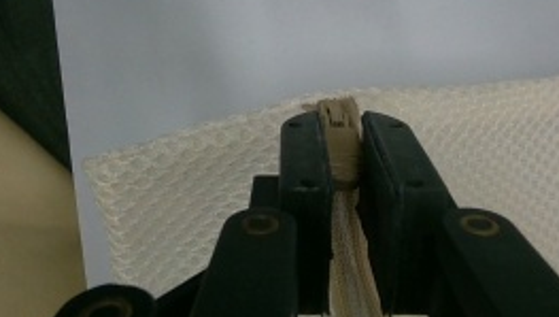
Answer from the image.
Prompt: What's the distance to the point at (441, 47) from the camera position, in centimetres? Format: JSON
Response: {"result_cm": 17.1}

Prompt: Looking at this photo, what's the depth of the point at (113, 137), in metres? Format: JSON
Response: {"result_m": 0.175}

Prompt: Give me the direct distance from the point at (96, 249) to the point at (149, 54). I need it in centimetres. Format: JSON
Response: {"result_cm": 7.5}

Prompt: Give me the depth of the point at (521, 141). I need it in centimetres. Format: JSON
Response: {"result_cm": 15.9}

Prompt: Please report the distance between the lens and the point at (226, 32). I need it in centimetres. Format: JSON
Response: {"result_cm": 17.5}

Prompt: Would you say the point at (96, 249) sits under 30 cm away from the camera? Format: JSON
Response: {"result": true}

